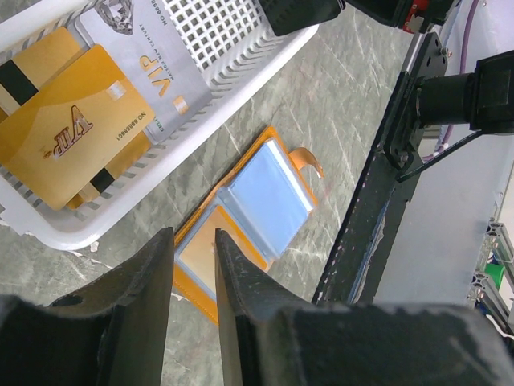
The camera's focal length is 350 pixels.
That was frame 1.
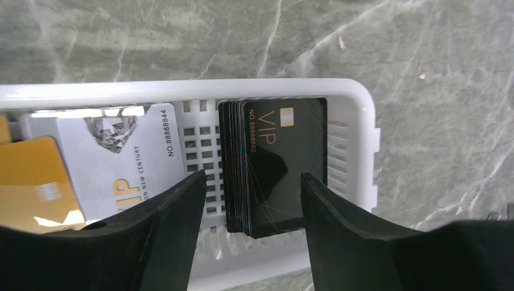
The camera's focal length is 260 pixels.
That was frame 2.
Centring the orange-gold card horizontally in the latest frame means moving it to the right.
